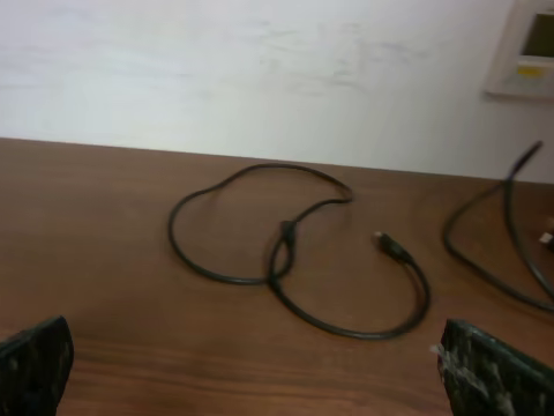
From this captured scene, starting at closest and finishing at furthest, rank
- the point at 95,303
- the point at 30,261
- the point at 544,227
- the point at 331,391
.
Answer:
the point at 331,391 < the point at 95,303 < the point at 30,261 < the point at 544,227

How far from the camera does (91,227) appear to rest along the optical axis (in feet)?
1.355

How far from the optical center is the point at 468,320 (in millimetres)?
350

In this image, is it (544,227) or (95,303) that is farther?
(544,227)

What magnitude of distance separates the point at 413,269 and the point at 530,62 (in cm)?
37.2

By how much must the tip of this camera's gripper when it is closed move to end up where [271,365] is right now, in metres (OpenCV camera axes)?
(0.001, 0.086, 0.191)

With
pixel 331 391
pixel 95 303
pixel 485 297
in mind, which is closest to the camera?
pixel 331 391

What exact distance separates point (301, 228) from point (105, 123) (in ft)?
1.217

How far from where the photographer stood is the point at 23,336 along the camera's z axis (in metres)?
0.076

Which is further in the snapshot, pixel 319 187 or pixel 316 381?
pixel 319 187

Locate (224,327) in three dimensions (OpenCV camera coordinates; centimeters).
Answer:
(-4.4, 10.0, 31.1)

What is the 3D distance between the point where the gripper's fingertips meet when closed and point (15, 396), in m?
0.053

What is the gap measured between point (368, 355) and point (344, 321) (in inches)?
1.43

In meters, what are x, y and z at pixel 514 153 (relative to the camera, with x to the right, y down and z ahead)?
(0.383, -0.089, 0.623)

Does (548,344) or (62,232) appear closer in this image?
(548,344)

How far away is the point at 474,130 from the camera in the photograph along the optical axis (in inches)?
23.74

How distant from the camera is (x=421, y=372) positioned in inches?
11.63

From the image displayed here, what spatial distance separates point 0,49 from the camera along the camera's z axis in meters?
0.529

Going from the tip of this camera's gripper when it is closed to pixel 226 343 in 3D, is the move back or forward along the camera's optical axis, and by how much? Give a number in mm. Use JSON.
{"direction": "forward", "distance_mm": 203}

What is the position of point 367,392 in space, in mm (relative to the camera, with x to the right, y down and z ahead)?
(65, 134, 275)

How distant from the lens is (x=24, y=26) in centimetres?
51.5

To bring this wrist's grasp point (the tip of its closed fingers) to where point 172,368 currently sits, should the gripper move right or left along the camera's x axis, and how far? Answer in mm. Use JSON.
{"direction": "left", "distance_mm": 72}

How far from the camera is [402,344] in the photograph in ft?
1.040

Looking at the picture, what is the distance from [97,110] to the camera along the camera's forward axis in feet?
1.898

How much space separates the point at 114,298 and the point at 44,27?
0.434 m

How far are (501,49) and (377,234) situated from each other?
335mm

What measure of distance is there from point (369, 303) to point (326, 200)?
194mm
